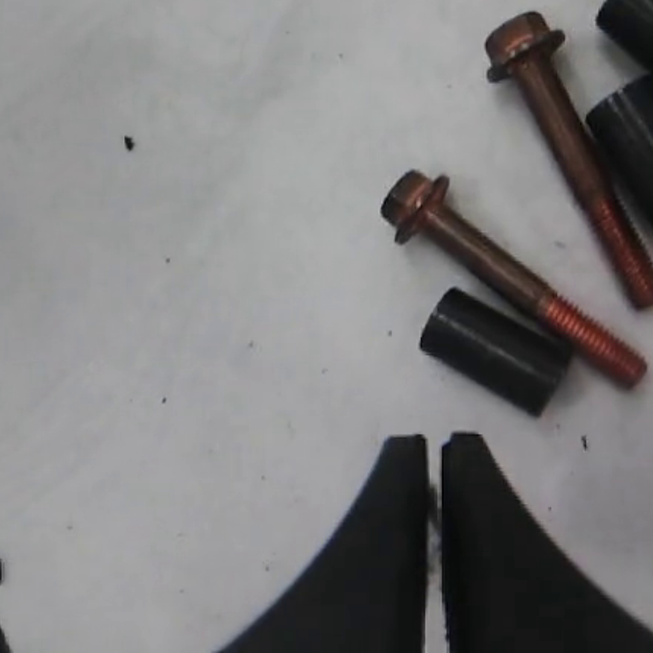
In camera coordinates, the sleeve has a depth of 17.2 cm.
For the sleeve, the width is 1.7 cm.
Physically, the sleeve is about 3.3 cm in length.
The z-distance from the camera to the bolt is 17.7 cm.
